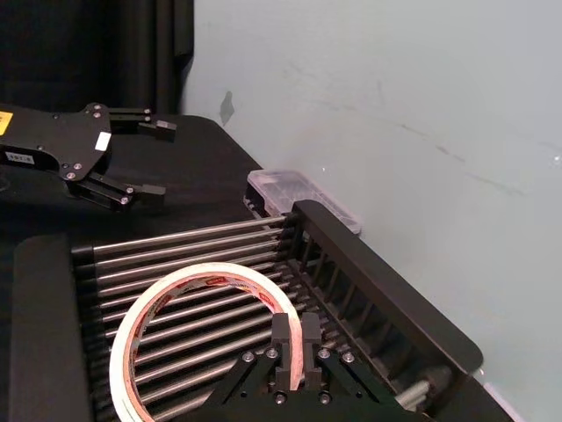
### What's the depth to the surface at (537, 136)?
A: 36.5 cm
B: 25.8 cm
B

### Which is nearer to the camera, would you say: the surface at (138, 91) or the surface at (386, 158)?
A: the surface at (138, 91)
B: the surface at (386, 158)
B

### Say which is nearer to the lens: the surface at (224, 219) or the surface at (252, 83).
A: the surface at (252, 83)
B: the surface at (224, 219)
B

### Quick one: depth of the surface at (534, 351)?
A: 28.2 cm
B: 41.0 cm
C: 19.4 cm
A

